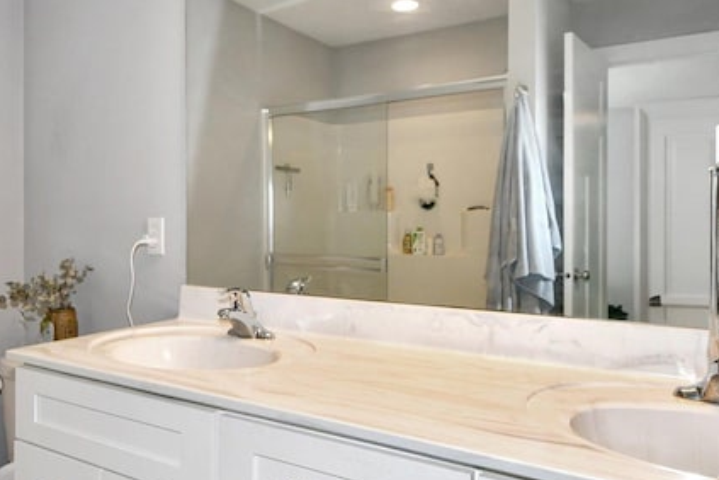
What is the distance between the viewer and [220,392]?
0.97 meters

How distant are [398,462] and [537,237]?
25.0 inches

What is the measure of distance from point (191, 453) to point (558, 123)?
950 millimetres

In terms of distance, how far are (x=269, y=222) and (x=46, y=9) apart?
4.22ft

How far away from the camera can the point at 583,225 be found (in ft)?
3.94

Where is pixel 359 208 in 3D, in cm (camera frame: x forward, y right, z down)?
(149, 0, -8)

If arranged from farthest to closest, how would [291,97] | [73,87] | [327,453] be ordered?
[73,87], [291,97], [327,453]

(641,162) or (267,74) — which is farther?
(267,74)

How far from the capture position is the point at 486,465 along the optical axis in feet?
2.41

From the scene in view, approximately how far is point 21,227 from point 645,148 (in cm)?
210

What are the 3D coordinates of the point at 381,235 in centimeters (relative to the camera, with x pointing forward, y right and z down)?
(146, 5, -1)

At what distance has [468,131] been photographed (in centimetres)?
133

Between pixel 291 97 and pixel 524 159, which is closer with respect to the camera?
pixel 524 159

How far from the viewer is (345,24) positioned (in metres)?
1.50

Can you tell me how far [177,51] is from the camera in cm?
179

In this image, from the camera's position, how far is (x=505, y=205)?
4.21 ft

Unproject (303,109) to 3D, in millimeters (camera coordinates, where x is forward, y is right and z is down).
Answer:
(1581, -155, -353)

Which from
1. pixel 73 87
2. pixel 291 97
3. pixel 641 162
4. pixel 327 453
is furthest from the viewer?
pixel 73 87

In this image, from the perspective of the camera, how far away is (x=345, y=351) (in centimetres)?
132

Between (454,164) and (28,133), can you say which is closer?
(454,164)

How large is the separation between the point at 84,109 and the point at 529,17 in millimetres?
1510

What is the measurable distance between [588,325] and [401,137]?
60cm

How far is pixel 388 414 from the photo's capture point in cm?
87
